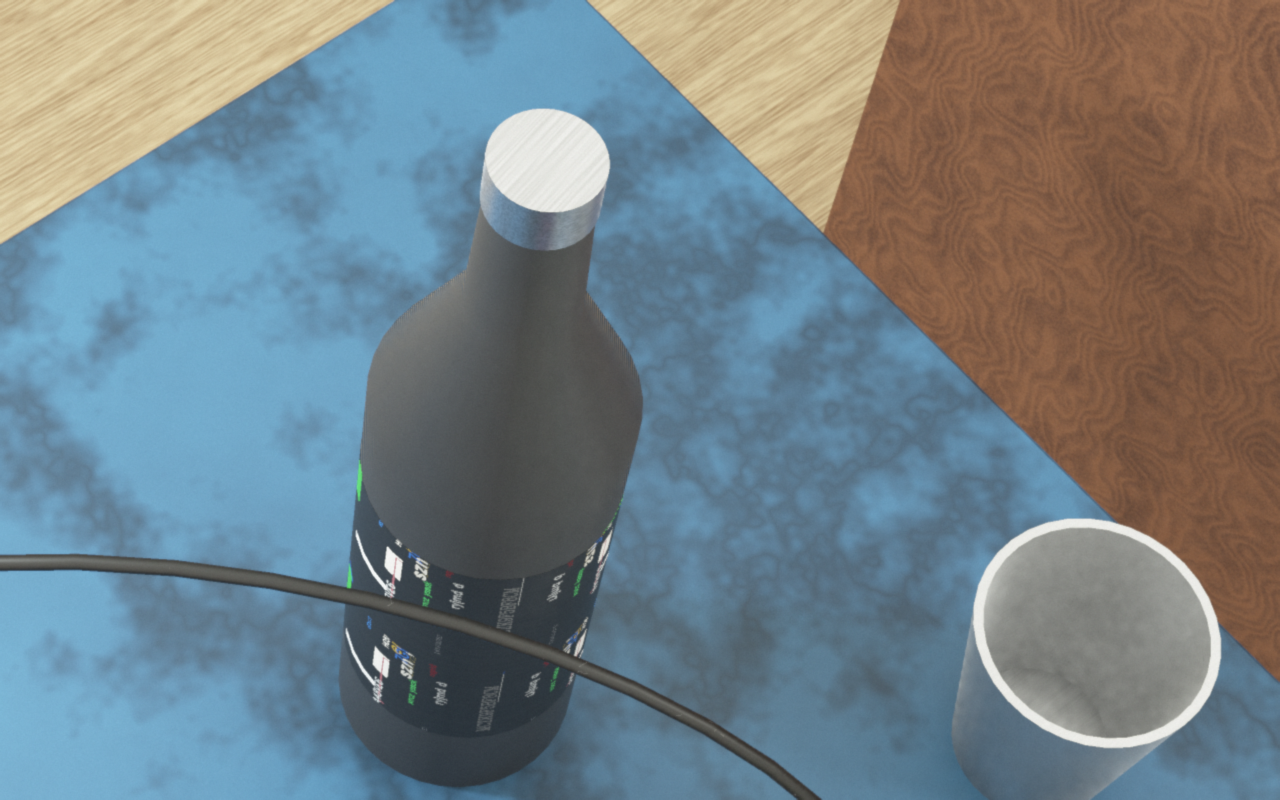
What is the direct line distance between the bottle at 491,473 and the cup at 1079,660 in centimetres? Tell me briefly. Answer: That's roughly 28.2 cm.
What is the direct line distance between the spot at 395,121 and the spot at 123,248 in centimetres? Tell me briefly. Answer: That's roughly 11.1 cm.
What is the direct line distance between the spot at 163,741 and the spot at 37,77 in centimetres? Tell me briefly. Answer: That's roughly 104.8 cm.
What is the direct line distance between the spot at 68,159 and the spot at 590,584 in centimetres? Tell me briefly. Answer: That's roughly 110.5 cm.
